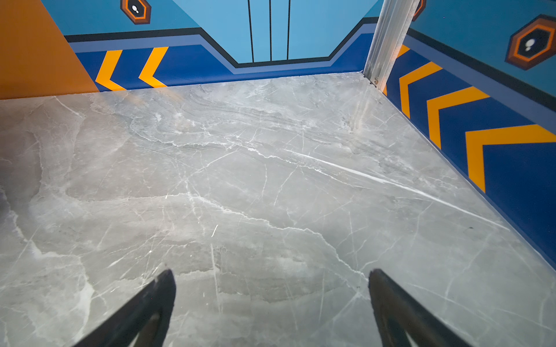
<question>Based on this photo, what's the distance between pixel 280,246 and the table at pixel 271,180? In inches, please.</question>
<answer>2.9</answer>
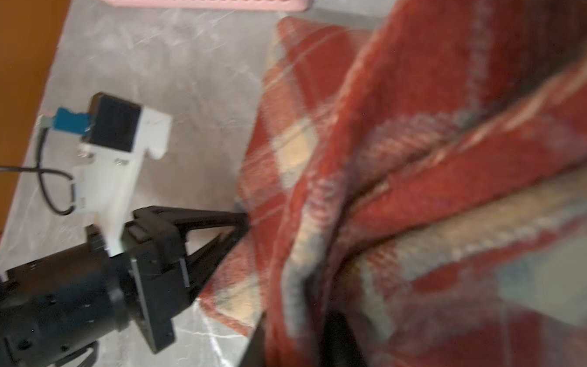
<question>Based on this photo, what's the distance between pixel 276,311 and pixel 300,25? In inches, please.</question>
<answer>8.8</answer>
